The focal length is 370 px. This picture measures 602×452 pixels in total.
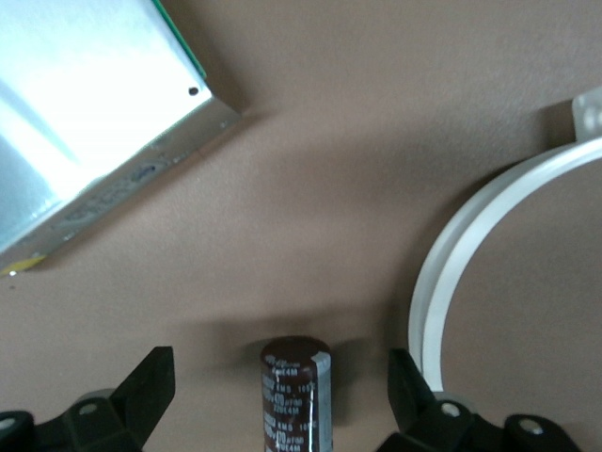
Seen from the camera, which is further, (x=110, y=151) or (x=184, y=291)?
(x=184, y=291)

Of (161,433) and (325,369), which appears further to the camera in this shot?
(161,433)

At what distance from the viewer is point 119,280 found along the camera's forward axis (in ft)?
0.560

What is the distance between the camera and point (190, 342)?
6.80 inches

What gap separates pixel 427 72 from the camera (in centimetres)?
15.0

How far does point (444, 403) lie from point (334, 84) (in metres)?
0.125

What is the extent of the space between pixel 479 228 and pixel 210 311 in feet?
0.395

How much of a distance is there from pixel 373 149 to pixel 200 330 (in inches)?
4.52

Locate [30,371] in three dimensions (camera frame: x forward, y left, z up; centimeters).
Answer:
(18.0, 13.6, -7.0)

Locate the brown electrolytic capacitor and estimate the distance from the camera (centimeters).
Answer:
(296, 396), 14.3 centimeters

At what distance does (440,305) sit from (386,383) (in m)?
0.055

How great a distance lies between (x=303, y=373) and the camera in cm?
14.2

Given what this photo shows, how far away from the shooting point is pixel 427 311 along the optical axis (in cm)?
13.9

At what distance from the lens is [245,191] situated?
161mm

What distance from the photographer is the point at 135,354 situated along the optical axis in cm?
17.5

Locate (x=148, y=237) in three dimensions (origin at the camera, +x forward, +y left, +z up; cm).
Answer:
(16.7, 7.2, -0.4)

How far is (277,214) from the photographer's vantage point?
0.162 meters

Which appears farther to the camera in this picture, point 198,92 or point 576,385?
point 576,385
